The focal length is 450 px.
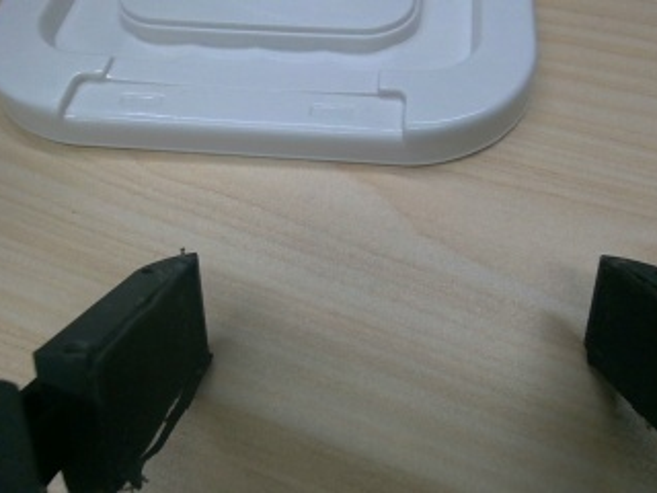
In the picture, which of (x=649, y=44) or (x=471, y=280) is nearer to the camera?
(x=471, y=280)

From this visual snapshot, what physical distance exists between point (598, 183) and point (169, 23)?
0.14 m

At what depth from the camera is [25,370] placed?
0.10 m

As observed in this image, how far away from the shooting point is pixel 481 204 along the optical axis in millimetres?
116

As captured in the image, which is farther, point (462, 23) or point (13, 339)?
point (462, 23)

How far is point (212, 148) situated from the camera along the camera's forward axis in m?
0.13

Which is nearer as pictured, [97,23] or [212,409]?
[212,409]

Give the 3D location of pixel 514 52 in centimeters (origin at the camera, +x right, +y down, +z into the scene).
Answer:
(5.3, -5.6, 12.5)

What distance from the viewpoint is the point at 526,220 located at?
0.11 metres

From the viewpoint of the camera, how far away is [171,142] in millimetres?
126

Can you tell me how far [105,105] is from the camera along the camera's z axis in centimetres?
12.6

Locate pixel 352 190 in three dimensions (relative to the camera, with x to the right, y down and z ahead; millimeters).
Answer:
(7, -15, 121)

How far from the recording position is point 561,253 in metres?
0.11

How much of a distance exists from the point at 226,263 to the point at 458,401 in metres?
0.06

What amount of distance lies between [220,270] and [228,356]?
22mm

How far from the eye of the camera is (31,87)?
0.418ft

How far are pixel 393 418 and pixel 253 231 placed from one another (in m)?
0.06
